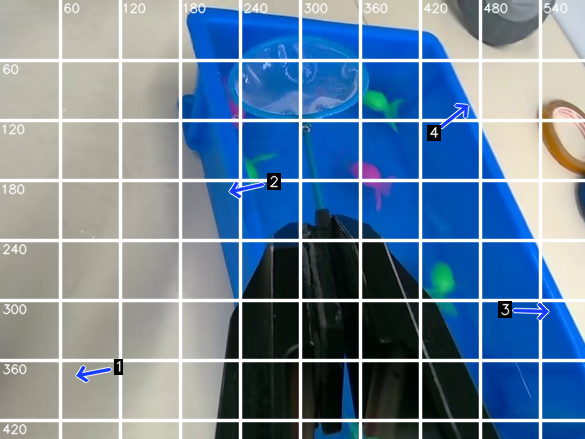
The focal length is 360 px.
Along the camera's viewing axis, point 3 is 23 centimeters out.
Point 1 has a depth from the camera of 18 centimeters.
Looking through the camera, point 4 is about 27 centimeters away.
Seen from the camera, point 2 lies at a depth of 18 centimeters.
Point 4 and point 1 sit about 30 centimeters from each other.
